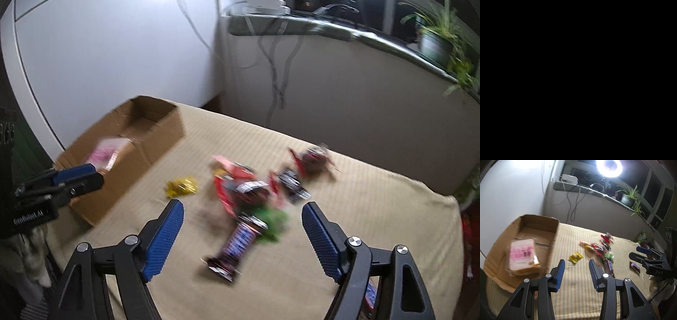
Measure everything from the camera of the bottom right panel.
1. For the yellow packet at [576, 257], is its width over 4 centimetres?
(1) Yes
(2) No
(2) No
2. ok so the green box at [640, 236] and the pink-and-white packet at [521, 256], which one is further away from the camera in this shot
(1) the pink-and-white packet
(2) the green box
(2) the green box
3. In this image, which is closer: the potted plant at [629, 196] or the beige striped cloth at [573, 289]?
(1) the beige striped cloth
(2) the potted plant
(1) the beige striped cloth
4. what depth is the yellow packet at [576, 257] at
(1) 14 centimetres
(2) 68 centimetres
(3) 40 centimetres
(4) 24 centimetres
(4) 24 centimetres
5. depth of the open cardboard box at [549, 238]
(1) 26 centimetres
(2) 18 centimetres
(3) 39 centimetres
(1) 26 centimetres
